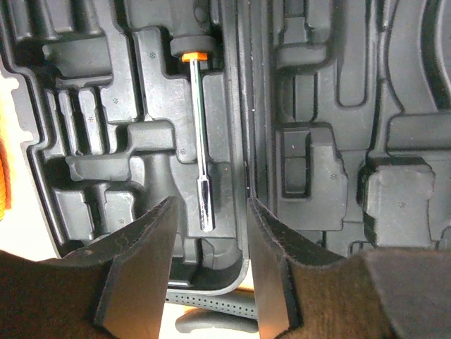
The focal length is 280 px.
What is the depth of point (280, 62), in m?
0.14
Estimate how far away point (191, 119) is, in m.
0.16
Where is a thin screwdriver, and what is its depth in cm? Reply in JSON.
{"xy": [193, 58], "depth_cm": 14.7}
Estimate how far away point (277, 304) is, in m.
0.07
